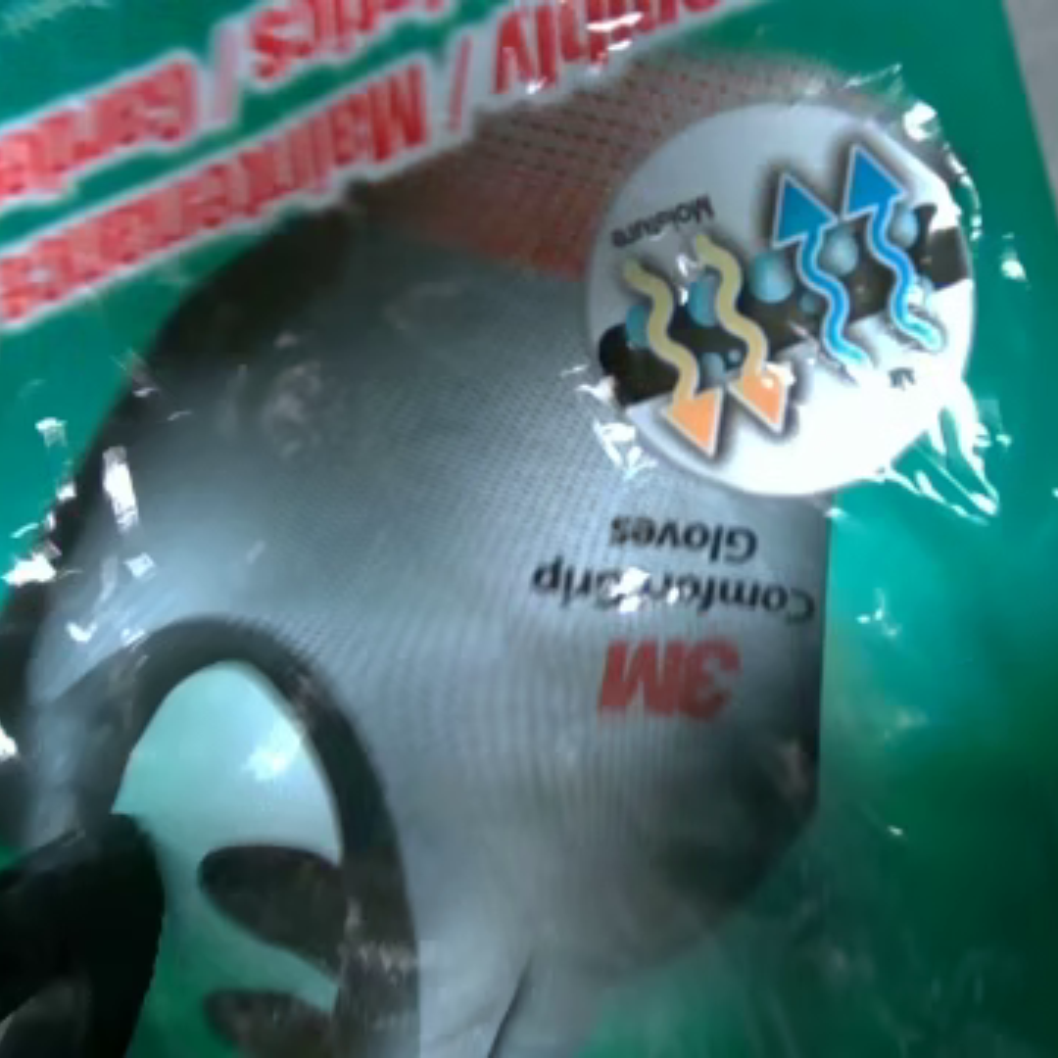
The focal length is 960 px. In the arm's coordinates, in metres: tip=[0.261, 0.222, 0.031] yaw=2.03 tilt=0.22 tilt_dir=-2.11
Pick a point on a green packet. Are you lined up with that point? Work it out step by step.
Green packet: pixel (424, 483)
Going straight down, the gripper lands at: (643, 868)
Error right in the image ≈ -0.021 m
Error up in the image ≈ 0.038 m
Image right, in the arm's axes = (cos(yaw), sin(yaw)) = (cos(2.03), sin(2.03)) = (-0.443, 0.896)
Image up, in the arm's axes = (-sin(yaw), cos(yaw)) = (-0.896, -0.443)
Move = error right * image right + error up * image up = -0.021 * (-0.443, 0.896) + 0.038 * (-0.896, -0.443) = (-0.025, -0.036) m
Target = tip + move = (0.261, 0.222) + (-0.025, -0.036) = (0.236, 0.186) m
Length of the move = sqrt((-0.025)^2 + (-0.036)^2) = 0.044 m
Lined up (within 0.02 m)? 0.044 >= 0.02, so no
